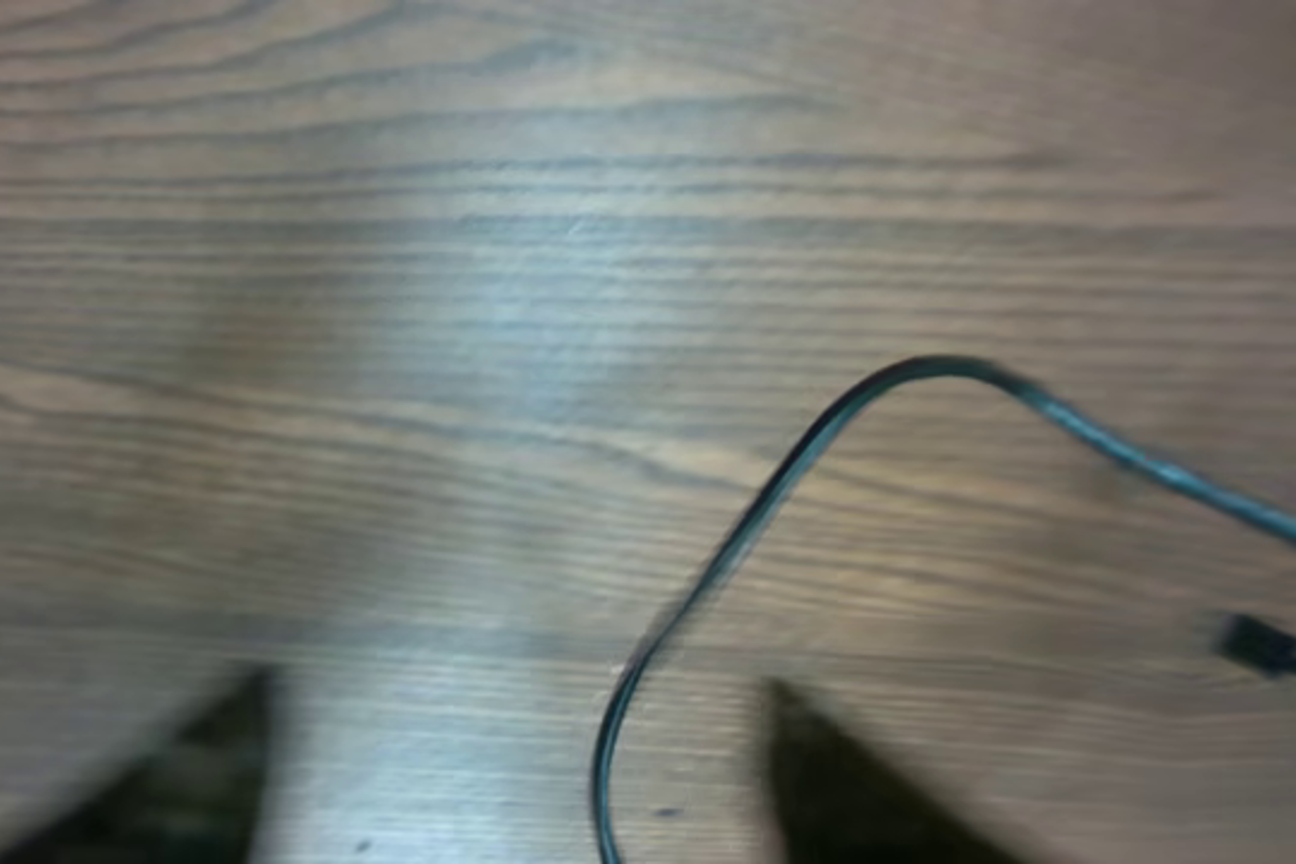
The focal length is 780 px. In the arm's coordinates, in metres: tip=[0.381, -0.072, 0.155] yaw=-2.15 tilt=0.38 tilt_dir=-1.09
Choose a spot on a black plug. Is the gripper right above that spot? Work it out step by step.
Black plug: at (1258, 646)
Going straight down, the gripper lands at: (433, 473)
Error right in the picture ≈ 0.351 m
Error up in the picture ≈ -0.085 m
Picture right, in the arm's axes = (cos(yaw), sin(yaw)) = (cos(-2.15), sin(-2.15)) = (-0.547, -0.837)
Picture up, in the arm's axes = (-sin(yaw), cos(yaw)) = (0.837, -0.547)
Move = error right × picture right + error up × picture up = 0.351 × (-0.547, -0.837) + (-0.085) × (0.837, -0.547) = (-0.263, -0.247) m
Goal = tip + move = (0.381, -0.072) + (-0.263, -0.247) = (0.118, -0.319) m
Length of the move = √((-0.263)² + (-0.247)²) = 0.361 m
Lined up (within 0.02 m)? 0.361 ≥ 0.02, so no
